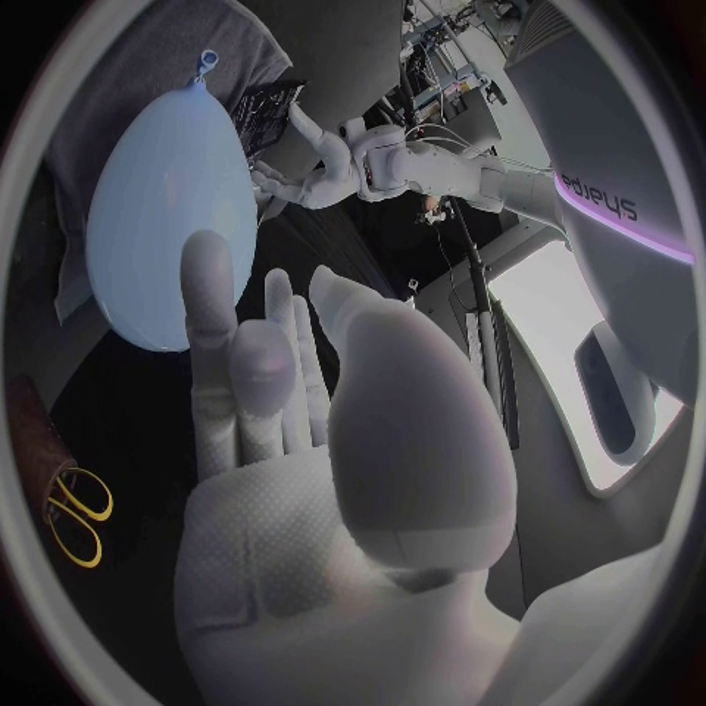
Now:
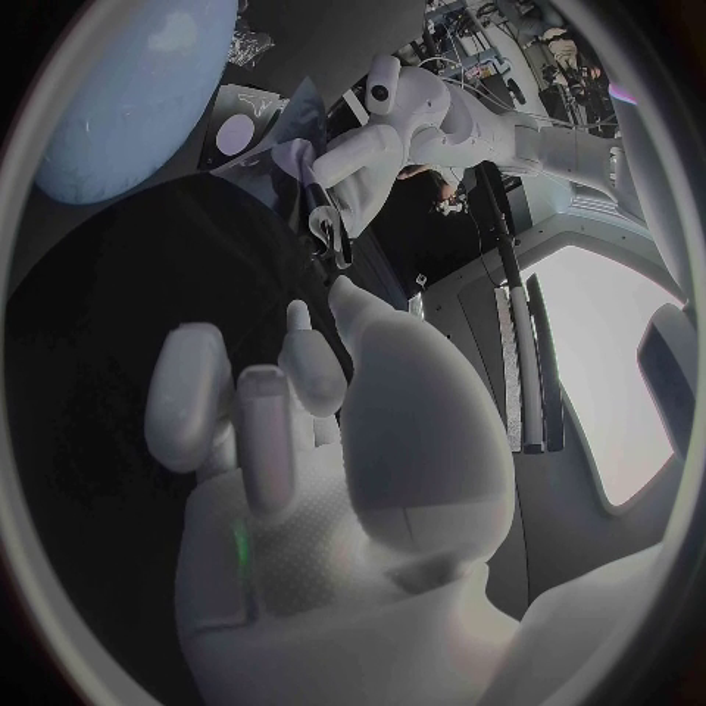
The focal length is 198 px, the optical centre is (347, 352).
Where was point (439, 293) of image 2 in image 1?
[430, 296]
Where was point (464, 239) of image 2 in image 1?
[452, 241]
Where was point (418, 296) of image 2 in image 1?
[411, 299]
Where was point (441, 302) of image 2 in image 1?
[433, 304]
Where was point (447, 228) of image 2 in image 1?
[436, 233]
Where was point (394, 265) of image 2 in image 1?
[386, 272]
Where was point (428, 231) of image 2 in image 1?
[417, 237]
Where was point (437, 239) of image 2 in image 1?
[426, 243]
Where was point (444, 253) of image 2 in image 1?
[434, 257]
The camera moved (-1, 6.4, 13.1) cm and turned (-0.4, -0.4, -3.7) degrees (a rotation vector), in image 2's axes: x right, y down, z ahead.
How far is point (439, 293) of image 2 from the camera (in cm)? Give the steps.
In image 1: (430, 296)
Lens distortion: too large to triangulate
Estimated depth ≈ 249.2 cm
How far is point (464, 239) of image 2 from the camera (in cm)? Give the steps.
In image 1: (452, 241)
Lens distortion: too large to triangulate
Estimated depth ≈ 231.7 cm
